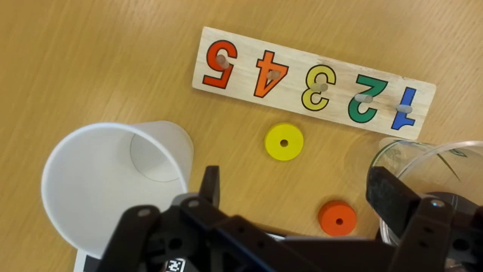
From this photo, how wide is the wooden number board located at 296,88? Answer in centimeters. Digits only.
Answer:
5.3
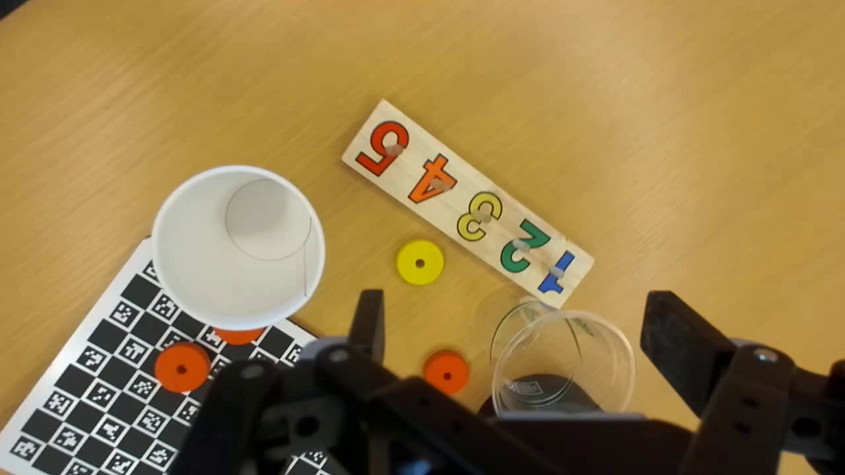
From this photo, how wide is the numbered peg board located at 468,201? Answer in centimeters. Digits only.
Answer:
5.4
